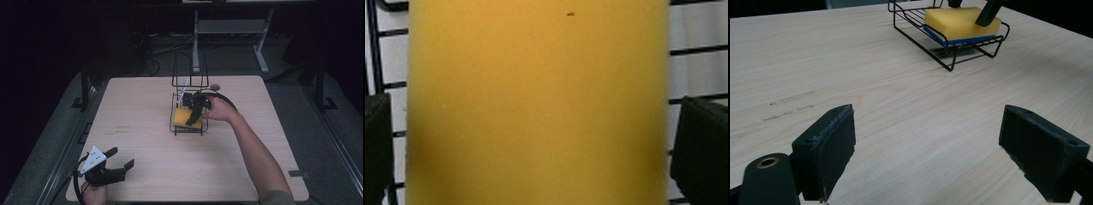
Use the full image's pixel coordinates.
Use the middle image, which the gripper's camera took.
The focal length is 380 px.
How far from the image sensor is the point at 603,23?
0.10 m

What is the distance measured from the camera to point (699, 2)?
0.18 m

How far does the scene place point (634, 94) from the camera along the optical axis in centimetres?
10.4

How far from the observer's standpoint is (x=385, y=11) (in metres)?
0.16

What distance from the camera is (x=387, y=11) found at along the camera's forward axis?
15.5 centimetres

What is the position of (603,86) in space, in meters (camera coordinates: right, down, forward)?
(0.015, -0.004, 0.103)

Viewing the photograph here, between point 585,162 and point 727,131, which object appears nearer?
point 727,131

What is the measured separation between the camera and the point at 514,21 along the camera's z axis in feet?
0.32

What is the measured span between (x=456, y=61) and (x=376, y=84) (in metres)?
0.04

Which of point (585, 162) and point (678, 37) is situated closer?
point (585, 162)

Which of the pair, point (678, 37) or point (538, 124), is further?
point (678, 37)

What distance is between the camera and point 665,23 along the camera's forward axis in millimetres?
106

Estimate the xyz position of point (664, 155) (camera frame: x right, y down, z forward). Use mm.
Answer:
(27, 12, 92)

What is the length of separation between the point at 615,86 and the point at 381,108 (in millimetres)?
59

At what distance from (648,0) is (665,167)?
4.4cm

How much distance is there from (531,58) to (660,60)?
35 millimetres

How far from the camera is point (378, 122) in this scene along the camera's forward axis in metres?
0.08
